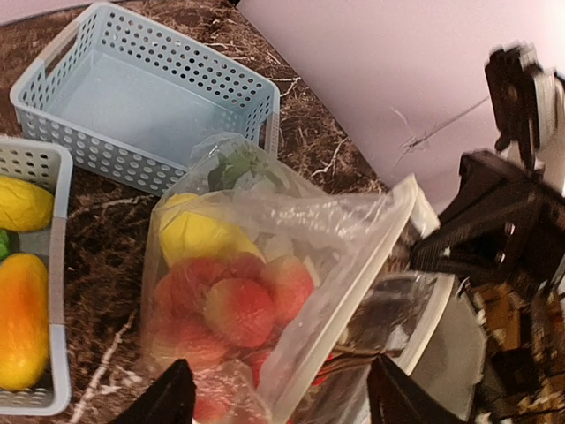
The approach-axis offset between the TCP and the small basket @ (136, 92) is 34 cm.
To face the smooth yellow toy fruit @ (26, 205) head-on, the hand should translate 22 cm left and 1 cm up.
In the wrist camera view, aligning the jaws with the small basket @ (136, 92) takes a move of 20 cm left and 9 cm up.
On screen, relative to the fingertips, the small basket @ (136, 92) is higher.
